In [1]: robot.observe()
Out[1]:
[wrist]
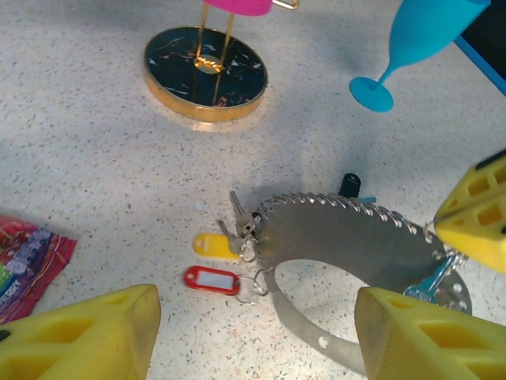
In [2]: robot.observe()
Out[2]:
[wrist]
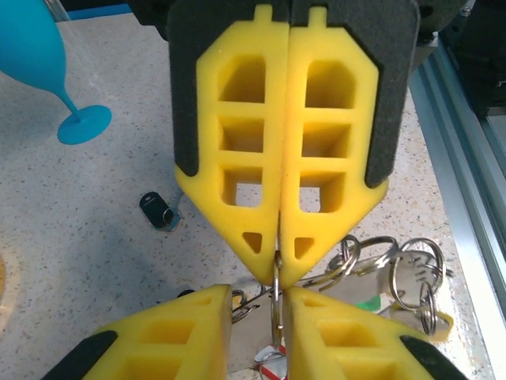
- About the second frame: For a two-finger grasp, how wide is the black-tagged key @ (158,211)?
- 2.3 cm
